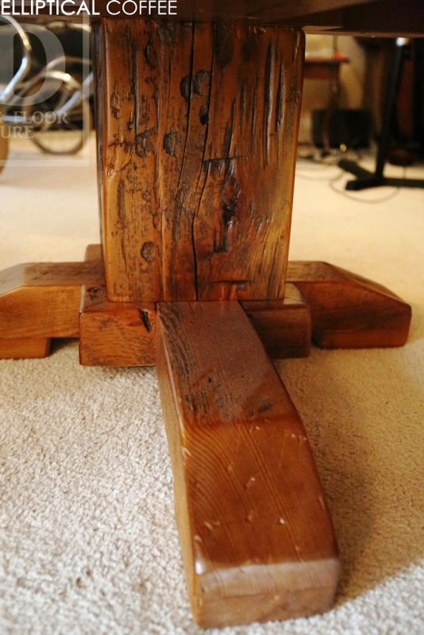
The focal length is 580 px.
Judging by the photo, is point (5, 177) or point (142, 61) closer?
point (142, 61)

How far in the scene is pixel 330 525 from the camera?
1.62ft

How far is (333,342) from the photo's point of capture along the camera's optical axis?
97cm

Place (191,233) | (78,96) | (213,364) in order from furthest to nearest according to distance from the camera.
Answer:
(78,96), (191,233), (213,364)

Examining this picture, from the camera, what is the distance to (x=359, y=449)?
27.8 inches

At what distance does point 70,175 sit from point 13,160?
0.40 m

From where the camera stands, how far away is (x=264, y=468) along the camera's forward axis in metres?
0.53

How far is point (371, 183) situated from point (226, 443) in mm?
1868

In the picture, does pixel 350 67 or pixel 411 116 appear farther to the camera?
pixel 350 67

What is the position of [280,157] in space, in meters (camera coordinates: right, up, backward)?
(0.09, 0.21, -0.77)

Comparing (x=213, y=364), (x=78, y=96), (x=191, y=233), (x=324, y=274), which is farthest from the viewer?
(x=78, y=96)

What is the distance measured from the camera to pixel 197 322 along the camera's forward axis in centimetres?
76

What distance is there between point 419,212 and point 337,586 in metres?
1.59

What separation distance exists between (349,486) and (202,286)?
1.12ft

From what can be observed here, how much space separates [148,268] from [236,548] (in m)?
0.44

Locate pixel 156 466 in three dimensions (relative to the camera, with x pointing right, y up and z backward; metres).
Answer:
(-0.06, -0.17, -0.66)

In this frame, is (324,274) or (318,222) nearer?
(324,274)

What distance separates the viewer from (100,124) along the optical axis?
2.86 ft

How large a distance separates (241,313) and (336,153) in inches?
99.9

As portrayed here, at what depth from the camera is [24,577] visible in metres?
0.51

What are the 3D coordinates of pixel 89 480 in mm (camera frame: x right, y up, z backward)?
(-134, -179, -636)

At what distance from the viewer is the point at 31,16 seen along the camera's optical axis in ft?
2.90

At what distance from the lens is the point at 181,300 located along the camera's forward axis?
2.72ft
